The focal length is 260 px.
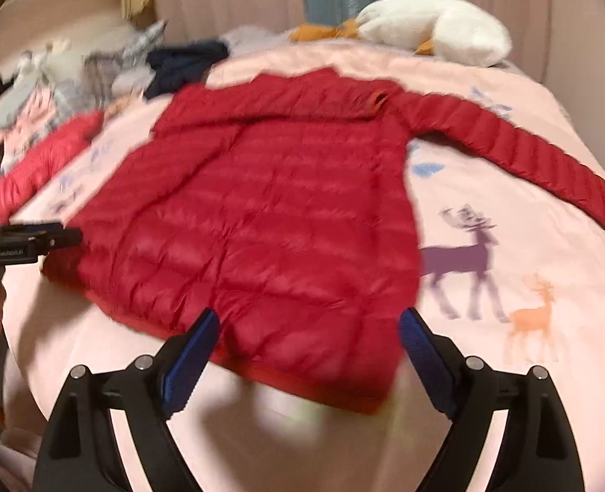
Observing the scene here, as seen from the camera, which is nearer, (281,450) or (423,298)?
(281,450)

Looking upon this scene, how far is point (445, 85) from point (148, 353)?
2.253 feet

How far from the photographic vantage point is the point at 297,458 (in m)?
0.103

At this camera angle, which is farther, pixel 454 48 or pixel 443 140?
pixel 454 48

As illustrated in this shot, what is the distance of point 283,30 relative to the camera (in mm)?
1051

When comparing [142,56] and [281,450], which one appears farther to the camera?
[142,56]

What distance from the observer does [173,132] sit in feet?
1.093

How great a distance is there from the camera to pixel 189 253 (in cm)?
15.8

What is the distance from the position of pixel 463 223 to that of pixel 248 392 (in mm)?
208

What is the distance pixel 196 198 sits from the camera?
20.3cm

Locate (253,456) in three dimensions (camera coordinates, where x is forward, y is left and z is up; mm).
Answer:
(105, 28, -116)

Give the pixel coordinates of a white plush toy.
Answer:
(434, 29)

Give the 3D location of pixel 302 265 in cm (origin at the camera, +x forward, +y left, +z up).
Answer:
(15.3, 0.0, -1.2)

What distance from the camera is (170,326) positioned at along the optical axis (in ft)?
0.458

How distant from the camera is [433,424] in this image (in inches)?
4.03

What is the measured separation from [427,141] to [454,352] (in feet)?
0.952

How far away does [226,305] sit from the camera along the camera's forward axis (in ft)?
0.454

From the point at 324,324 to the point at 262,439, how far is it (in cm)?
7.6
